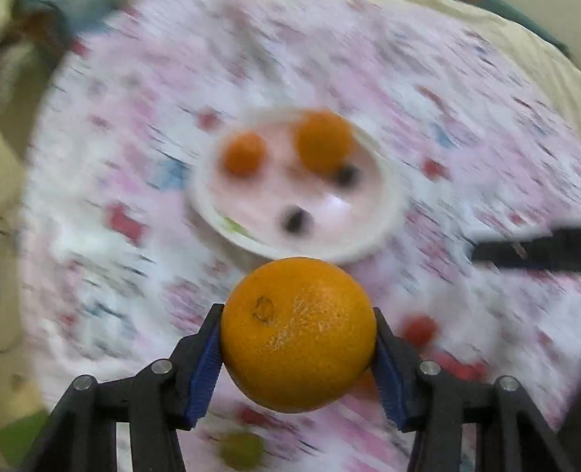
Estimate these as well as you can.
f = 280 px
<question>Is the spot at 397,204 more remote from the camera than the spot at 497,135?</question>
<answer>no</answer>
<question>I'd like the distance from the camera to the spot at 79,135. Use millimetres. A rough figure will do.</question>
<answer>272 mm</answer>
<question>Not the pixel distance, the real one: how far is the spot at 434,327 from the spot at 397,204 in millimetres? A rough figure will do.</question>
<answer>128 mm</answer>
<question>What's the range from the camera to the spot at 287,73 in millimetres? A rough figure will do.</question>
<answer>379 mm</answer>
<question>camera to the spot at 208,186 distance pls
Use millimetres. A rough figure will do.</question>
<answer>263 mm</answer>
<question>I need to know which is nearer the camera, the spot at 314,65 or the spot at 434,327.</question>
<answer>the spot at 434,327</answer>
